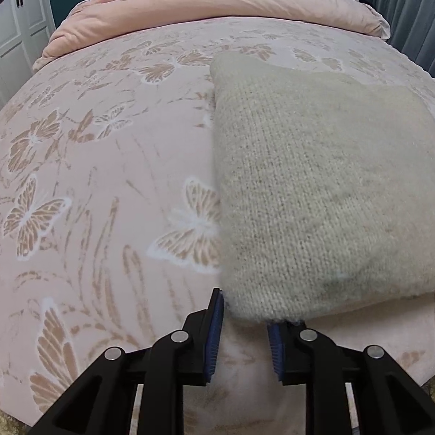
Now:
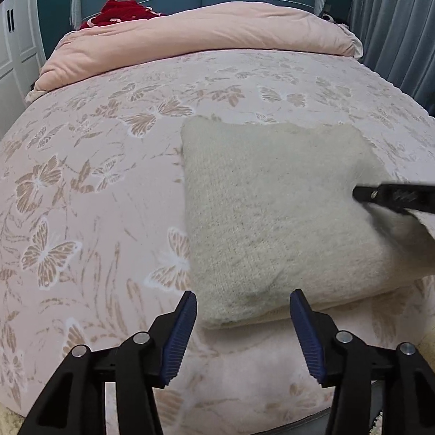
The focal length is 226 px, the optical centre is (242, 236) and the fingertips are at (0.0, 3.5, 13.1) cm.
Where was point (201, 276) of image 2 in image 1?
[246, 246]
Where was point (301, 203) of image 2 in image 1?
[387, 156]
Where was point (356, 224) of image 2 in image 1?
out of view
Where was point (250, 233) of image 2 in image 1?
[331, 183]
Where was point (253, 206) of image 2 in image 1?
[331, 145]
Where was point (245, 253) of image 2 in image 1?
[325, 212]
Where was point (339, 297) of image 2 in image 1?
[427, 290]
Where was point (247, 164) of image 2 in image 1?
[311, 95]
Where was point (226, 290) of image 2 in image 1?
[292, 271]
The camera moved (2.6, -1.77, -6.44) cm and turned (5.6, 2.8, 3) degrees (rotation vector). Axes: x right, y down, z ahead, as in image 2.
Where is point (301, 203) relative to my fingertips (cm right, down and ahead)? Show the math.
In image 1: (387, 156)
Lens distortion: too large to triangulate
Depth ~ 19.5 cm
Right of the camera ~ 5.3 cm
Down from the camera ~ -3.0 cm
From the fingertips = (right, down, depth) - fingertips = (5.3, -3.0, 19.5) - (0.0, 3.5, 13.1) = (5.3, -6.5, 6.4) cm
Between the fingers? no
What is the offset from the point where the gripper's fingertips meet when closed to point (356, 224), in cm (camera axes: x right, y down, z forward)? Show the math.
In image 1: out of view, so can't triangulate
Depth ~ 18.5 cm
Right of the camera ~ 10.3 cm
Down from the camera ~ -1.1 cm
From the fingertips = (right, down, depth) - fingertips = (10.3, -1.1, 18.5) - (0.0, 3.5, 13.1) = (10.3, -4.6, 5.4) cm
Between the fingers? no
